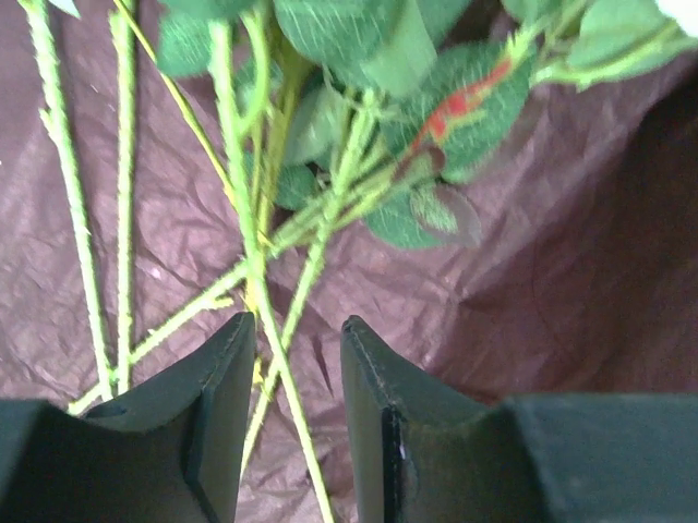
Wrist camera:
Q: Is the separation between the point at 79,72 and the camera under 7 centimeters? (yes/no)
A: no
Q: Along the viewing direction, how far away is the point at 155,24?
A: 16.0 centimeters
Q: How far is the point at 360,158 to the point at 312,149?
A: 2.0 centimeters
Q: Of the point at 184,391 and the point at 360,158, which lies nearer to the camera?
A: the point at 184,391
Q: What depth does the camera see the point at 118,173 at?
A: 18.3 centimeters
